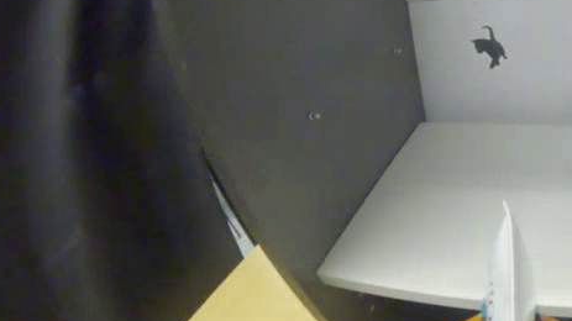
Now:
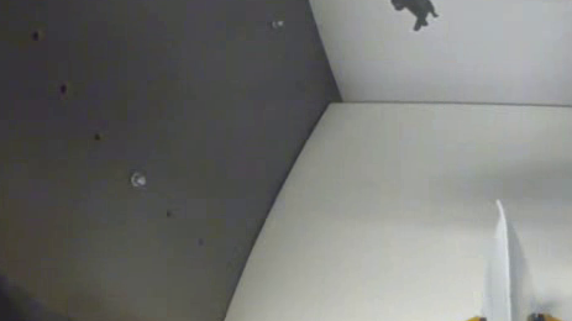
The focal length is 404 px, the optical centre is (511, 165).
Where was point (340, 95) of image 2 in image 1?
[428, 117]
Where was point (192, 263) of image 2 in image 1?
[318, 191]
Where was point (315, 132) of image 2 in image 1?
[409, 137]
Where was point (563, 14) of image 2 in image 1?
out of view
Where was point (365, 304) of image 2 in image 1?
[451, 231]
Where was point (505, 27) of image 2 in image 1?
[554, 66]
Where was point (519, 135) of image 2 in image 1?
[564, 139]
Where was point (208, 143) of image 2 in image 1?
[347, 114]
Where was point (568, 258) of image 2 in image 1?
out of view
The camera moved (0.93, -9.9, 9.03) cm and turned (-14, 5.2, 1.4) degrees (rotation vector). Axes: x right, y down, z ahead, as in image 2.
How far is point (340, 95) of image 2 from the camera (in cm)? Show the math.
In image 1: (428, 117)
Lens distortion: too large to triangulate
Depth by eye ~ 33.2 cm
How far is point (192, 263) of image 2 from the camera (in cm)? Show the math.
In image 1: (318, 191)
Lens distortion: too large to triangulate
Depth by eye ~ 16.1 cm
